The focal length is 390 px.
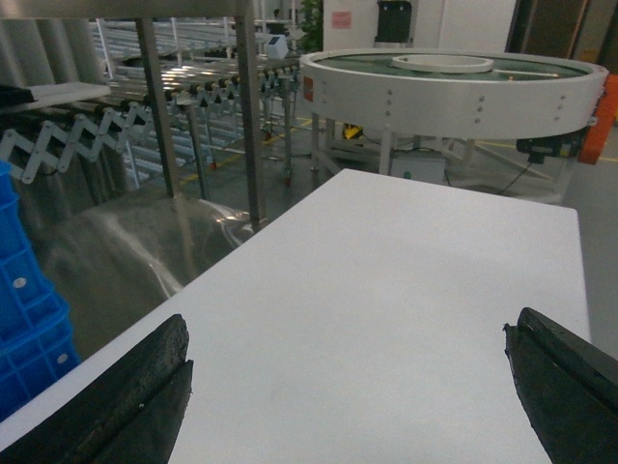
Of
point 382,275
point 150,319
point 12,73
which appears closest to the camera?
point 150,319

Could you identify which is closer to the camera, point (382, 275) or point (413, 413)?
point (413, 413)

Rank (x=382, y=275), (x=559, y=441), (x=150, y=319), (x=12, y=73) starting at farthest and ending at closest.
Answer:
1. (x=12, y=73)
2. (x=382, y=275)
3. (x=150, y=319)
4. (x=559, y=441)

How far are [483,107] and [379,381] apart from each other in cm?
154.9

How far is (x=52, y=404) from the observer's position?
1.244 ft

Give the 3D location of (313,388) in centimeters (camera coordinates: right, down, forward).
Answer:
(-0.6, 15.2, 40.3)

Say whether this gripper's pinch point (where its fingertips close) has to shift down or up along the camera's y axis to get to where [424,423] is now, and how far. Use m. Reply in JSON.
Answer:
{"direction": "down", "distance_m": 0.150}

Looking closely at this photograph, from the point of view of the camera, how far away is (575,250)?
0.638 meters

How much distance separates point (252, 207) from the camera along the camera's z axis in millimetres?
1282

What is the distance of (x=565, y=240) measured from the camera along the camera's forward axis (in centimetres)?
66.5

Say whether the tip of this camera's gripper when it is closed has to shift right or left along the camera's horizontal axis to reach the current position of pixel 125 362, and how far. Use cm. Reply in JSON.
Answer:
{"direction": "left", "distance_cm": 4.9}

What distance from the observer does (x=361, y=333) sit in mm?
471

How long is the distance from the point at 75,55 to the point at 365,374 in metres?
2.222

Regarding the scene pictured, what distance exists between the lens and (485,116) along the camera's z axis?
1.647 meters

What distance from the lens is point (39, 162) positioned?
1.225m

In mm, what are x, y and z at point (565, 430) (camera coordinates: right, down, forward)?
(54, 41, 84)

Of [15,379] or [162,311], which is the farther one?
[162,311]

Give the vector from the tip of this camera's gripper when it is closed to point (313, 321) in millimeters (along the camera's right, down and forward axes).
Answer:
(-15, 78, 391)

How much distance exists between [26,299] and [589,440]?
0.466 meters

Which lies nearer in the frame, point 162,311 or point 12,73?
point 162,311

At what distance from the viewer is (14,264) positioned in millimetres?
371

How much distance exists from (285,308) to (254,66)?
2.687ft

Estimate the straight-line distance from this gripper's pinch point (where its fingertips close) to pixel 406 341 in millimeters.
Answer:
385

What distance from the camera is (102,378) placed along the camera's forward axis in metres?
0.075

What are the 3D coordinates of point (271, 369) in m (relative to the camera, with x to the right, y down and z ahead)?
(-0.051, 0.139, 0.423)

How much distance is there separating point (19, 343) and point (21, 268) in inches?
2.98

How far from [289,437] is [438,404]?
15.0 centimetres
